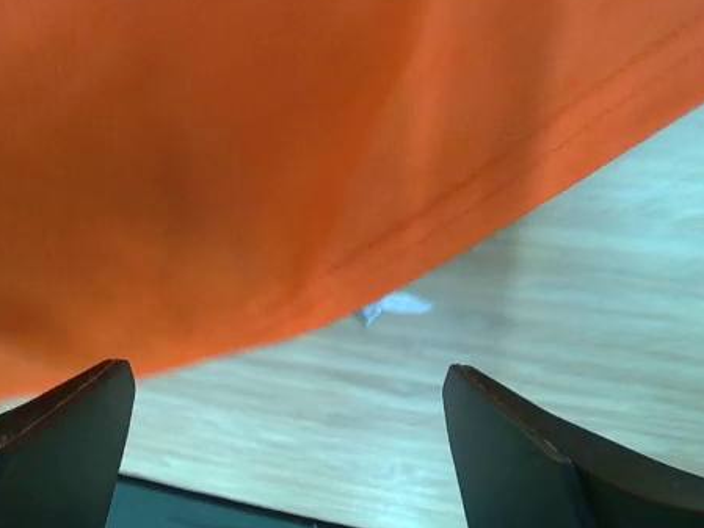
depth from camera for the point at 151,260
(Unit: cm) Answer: The distance from the camera to the point at 151,260 is 19.6 cm.
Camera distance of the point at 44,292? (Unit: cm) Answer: The point at 44,292 sits 19.9 cm from the camera.
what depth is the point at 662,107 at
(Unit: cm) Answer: The point at 662,107 sits 16.0 cm from the camera.
